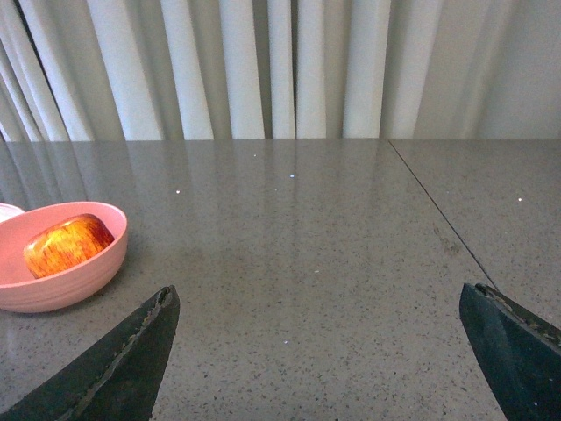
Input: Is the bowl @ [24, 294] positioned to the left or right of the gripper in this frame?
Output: I'm going with left.
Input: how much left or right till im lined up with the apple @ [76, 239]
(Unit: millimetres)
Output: Around 185 millimetres to the left.
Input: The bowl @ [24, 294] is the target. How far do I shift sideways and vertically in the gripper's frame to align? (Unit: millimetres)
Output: It's 194 millimetres to the left and 105 millimetres down.
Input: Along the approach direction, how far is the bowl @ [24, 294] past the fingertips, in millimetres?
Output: 111 millimetres forward.
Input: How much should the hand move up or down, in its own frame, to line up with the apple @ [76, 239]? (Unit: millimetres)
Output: The gripper should go 98 millimetres down.
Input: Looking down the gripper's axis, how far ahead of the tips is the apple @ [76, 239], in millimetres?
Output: Looks like 172 millimetres.
